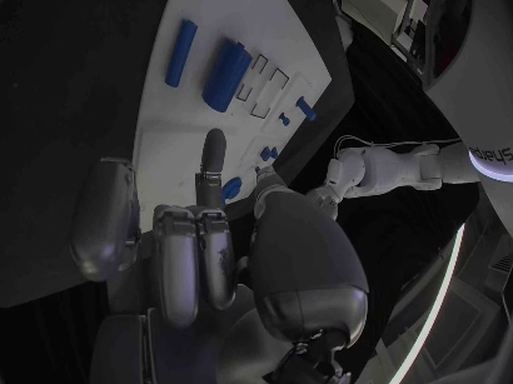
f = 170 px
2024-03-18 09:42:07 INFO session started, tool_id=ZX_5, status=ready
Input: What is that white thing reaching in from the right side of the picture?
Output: A robot arm
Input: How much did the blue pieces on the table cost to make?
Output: I can't tell their cost from a photo.
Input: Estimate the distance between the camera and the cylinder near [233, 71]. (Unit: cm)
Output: 15.3
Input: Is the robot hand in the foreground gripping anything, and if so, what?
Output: Nothing that can be seen
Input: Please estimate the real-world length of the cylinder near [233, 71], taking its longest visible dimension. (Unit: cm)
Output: 6.0
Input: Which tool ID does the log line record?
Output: The log line records the tool ID ZX_5.
